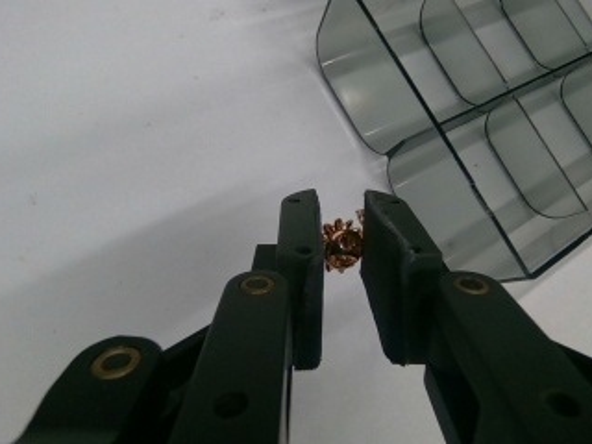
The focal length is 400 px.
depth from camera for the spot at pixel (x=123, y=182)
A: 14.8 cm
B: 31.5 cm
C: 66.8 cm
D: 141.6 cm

A

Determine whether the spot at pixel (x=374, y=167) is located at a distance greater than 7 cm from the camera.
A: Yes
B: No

A

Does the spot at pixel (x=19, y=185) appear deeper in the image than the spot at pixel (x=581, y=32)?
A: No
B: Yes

A

